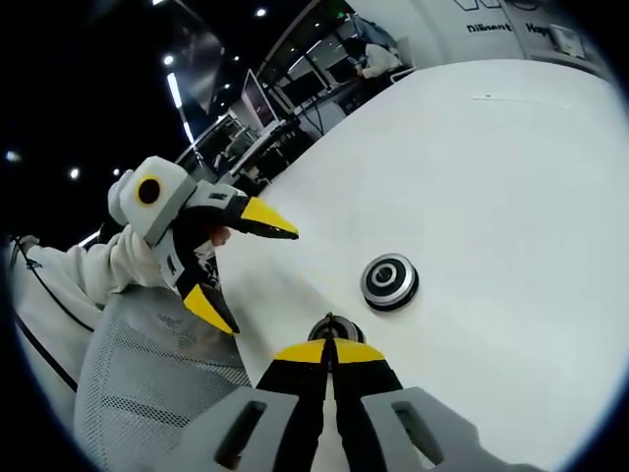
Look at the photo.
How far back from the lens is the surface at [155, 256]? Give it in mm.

153

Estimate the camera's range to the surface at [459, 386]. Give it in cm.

7.8

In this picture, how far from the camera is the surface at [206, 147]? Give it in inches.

125.1

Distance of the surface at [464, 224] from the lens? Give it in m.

0.144

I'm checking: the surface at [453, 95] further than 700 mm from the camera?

no

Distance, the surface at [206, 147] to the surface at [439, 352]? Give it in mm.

4233

